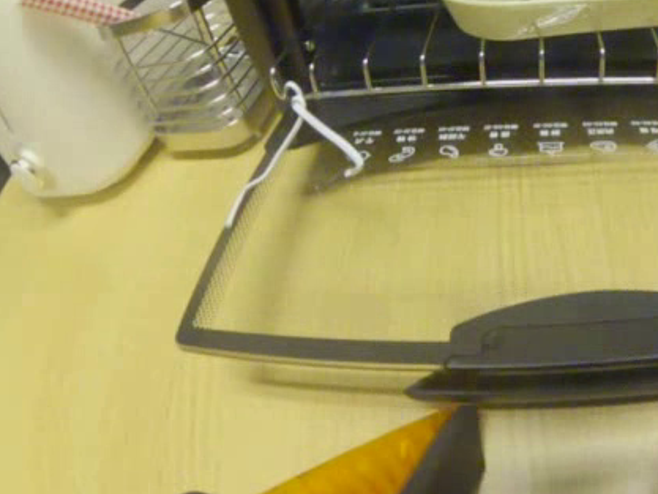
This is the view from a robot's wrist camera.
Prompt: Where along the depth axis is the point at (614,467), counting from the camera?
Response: I'd estimate 13.2 cm.

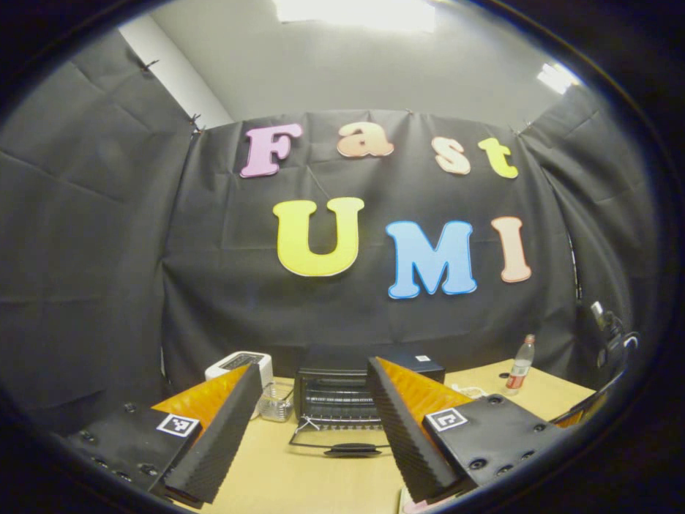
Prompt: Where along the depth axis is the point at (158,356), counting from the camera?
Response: I'd estimate 64.2 cm.

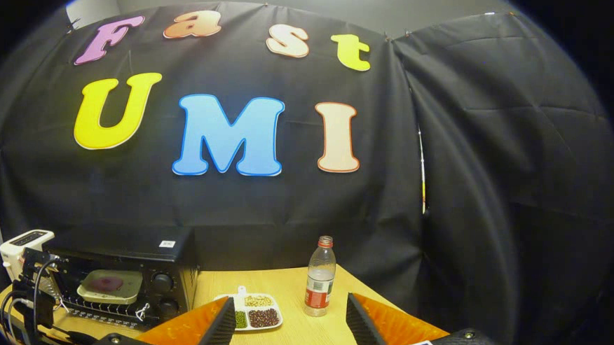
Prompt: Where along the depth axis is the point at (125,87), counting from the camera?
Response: I'd estimate 49.7 cm.

